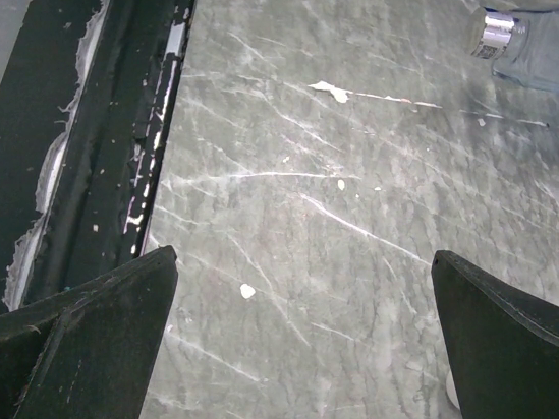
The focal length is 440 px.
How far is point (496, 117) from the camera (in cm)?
38.7
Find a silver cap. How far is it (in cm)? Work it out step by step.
Location: (492, 24)
Edges: (470, 28), (509, 40)
Size in the image = sqrt((509 - 470)**2 + (40 - 28)**2) = 41 px
Real size ~ 2.9 cm
Depth = focal length * real size / size in the image = 440 * 2.9 / 41 = 31.1 cm
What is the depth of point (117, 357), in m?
0.109
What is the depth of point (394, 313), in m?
0.315
